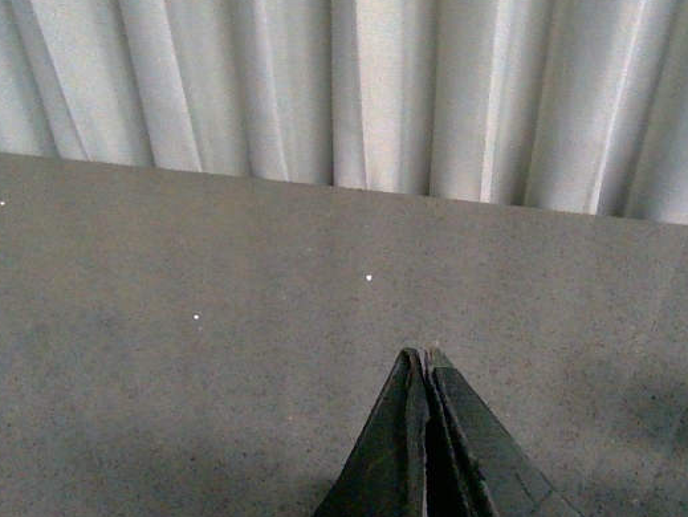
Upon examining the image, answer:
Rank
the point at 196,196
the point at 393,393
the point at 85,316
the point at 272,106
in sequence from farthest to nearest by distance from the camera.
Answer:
the point at 196,196 > the point at 272,106 > the point at 85,316 > the point at 393,393

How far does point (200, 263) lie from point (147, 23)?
0.312 metres

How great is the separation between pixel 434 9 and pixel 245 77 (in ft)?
0.808

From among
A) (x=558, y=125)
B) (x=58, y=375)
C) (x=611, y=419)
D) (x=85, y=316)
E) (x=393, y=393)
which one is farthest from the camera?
(x=558, y=125)

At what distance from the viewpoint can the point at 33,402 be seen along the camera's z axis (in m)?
0.425

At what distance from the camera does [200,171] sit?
31.46 inches

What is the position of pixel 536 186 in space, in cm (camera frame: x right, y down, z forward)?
(25.6, -9.6, 69.1)

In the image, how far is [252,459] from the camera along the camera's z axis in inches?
14.70

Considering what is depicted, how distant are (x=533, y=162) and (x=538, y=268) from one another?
0.579ft

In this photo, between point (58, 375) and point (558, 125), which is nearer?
point (58, 375)

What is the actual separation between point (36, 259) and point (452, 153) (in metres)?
0.505

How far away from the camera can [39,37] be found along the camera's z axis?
2.338ft

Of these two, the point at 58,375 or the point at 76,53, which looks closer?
the point at 58,375

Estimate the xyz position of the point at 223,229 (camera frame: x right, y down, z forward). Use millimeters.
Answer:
(-147, -35, 658)

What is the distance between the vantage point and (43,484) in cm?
36.2

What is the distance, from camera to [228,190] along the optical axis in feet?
2.482

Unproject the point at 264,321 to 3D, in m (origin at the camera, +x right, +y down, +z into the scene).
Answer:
(-0.074, 0.059, 0.505)

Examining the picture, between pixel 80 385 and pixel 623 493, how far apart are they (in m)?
0.414

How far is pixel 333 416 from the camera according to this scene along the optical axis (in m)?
0.403

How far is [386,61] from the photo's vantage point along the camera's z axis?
2.047ft

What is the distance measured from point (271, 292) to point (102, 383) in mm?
175

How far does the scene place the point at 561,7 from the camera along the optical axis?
0.569m

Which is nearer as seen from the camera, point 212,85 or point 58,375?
point 58,375
